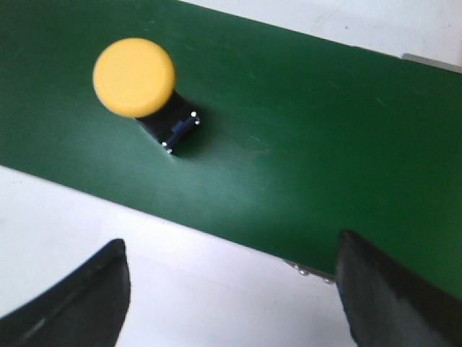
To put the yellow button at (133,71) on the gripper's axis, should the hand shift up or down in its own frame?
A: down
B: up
B
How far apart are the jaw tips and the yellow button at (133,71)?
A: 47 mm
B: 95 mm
B
